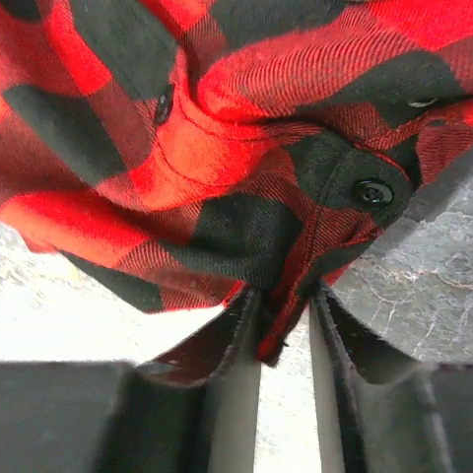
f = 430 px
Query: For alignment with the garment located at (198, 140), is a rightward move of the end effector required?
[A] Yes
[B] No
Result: [B]
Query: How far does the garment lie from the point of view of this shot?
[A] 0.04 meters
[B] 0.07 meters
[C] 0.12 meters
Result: [C]
